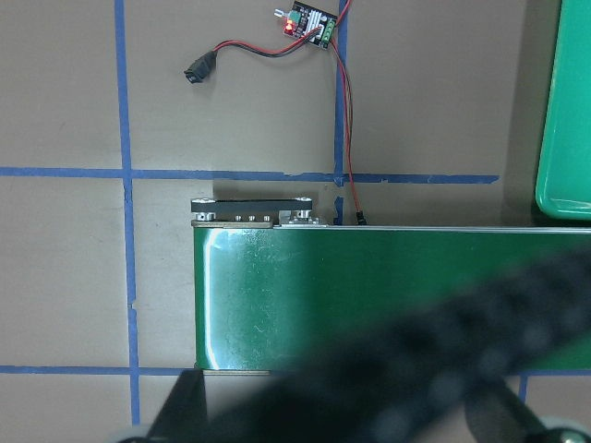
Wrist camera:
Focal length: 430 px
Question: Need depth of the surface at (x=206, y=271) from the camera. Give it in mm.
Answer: approx. 427mm

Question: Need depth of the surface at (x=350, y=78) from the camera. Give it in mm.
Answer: approx. 474mm

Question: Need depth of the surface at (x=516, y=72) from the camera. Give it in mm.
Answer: approx. 475mm

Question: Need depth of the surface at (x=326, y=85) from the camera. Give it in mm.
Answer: approx. 474mm

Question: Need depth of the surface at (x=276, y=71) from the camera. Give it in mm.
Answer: approx. 471mm

